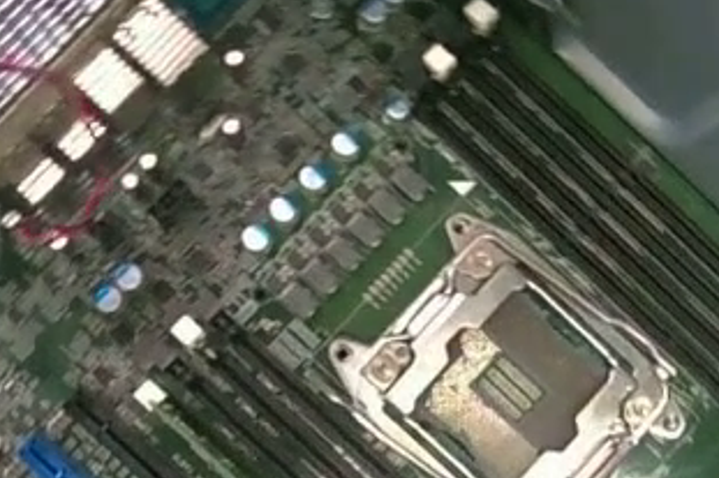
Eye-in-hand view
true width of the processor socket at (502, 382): 0.083m
